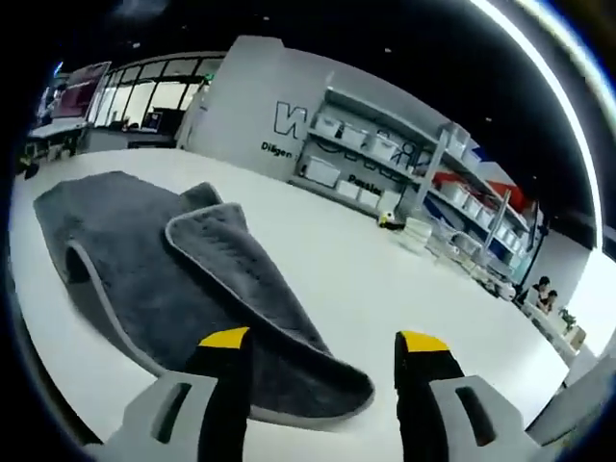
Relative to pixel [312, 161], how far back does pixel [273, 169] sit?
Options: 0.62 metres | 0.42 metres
0.42 metres
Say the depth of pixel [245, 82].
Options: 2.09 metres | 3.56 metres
2.09 metres
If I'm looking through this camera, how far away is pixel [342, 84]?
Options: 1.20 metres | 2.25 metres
2.25 metres
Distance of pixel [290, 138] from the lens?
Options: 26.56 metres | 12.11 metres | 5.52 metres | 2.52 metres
2.52 metres
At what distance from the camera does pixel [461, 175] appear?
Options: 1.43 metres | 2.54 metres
2.54 metres
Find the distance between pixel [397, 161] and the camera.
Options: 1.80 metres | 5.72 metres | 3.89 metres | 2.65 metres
2.65 metres
